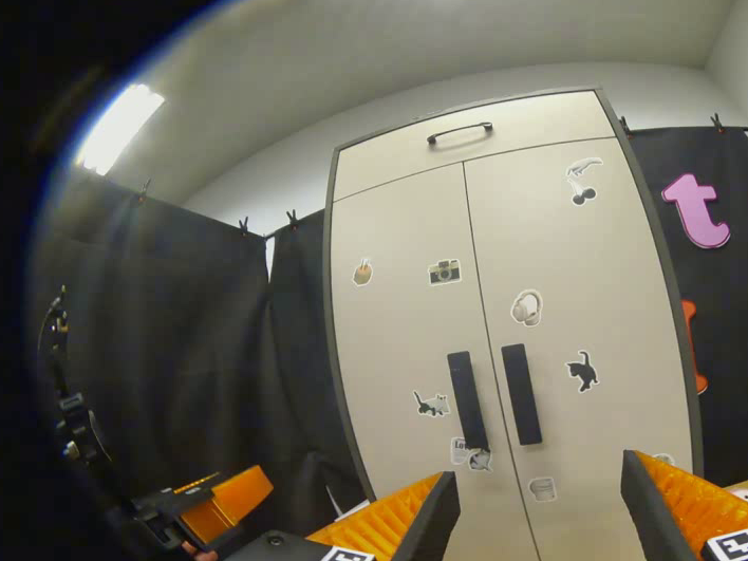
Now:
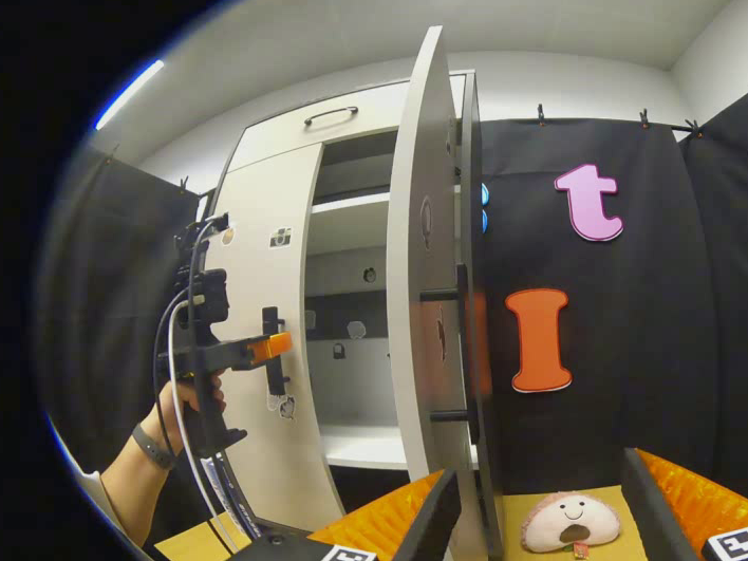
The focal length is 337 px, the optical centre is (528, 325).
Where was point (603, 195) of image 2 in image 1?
[707, 203]
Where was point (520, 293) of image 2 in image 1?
hidden
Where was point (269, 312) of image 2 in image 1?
[458, 358]
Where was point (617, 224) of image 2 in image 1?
[725, 230]
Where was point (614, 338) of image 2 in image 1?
[742, 339]
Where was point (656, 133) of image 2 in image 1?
[733, 137]
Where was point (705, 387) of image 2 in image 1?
out of view
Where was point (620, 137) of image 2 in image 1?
[704, 144]
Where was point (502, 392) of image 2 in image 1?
hidden
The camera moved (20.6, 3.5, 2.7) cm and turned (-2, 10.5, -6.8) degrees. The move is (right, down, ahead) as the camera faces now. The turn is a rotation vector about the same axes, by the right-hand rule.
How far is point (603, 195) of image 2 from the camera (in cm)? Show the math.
Same point in image 1: (707, 203)
Lens distortion: too large to triangulate
Estimated depth ≈ 91.3 cm
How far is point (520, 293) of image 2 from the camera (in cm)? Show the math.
Same point in image 1: hidden, so can't triangulate
Estimated depth ≈ 88.6 cm
